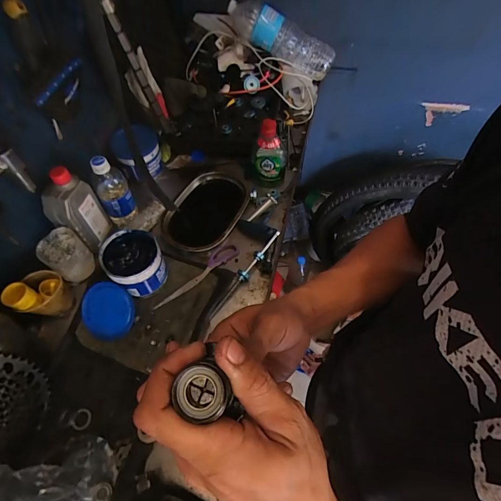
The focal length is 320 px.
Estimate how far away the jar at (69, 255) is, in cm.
61.3
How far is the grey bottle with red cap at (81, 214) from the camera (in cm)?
61.0
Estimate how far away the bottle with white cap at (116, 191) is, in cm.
64.9
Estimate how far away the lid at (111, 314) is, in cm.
57.7
